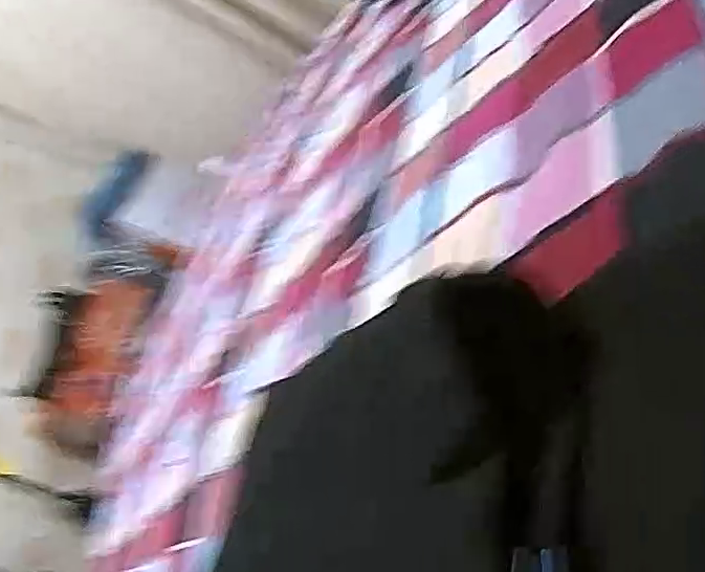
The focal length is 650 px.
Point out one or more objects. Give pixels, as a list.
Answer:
- pants (697,397)

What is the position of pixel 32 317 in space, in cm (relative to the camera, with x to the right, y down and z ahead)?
(-129.1, 6.5, 235.7)

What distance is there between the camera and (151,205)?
91.33 inches

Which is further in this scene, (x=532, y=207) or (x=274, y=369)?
(x=274, y=369)

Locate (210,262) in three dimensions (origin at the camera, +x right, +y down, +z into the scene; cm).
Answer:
(-27.1, -5.0, 120.7)

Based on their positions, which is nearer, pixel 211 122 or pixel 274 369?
pixel 274 369

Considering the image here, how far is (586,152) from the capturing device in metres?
0.276

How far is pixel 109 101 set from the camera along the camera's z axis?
81.99 inches

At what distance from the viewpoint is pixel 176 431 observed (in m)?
0.833

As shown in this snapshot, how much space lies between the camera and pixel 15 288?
2.360 metres

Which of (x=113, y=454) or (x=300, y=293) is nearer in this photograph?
(x=300, y=293)

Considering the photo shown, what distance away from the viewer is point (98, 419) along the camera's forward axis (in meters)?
2.060

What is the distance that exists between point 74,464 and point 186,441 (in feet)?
5.805

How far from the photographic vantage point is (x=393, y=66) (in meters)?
0.680

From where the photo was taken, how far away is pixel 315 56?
137.0cm

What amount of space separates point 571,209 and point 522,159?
71 millimetres

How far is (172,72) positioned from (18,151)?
1014 mm
